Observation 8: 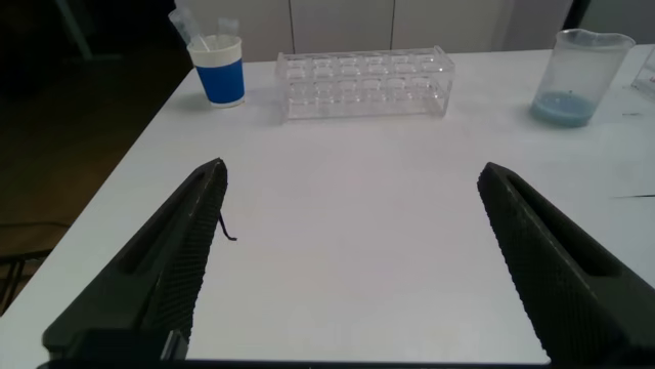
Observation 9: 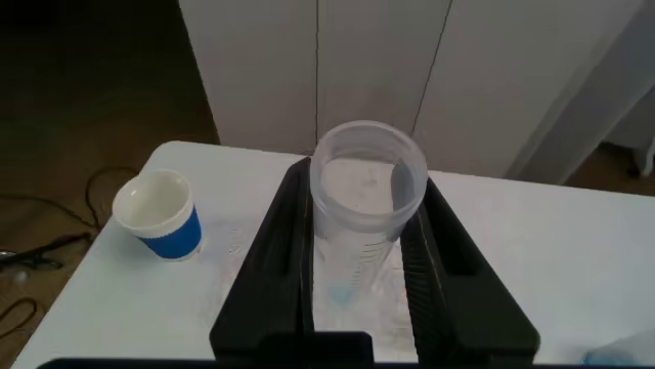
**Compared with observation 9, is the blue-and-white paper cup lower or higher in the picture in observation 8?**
higher

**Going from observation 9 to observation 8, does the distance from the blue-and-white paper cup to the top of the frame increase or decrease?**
decrease

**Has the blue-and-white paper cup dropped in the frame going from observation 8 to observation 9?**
yes

